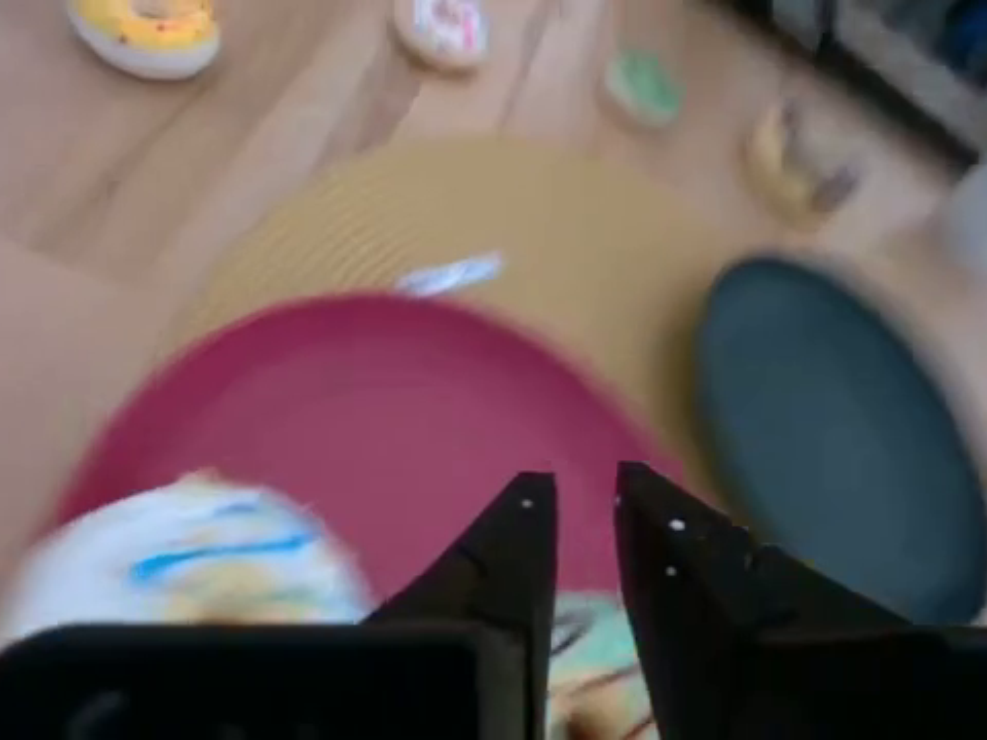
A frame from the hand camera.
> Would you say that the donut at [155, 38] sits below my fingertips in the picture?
No.
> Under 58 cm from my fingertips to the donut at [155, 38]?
Yes.
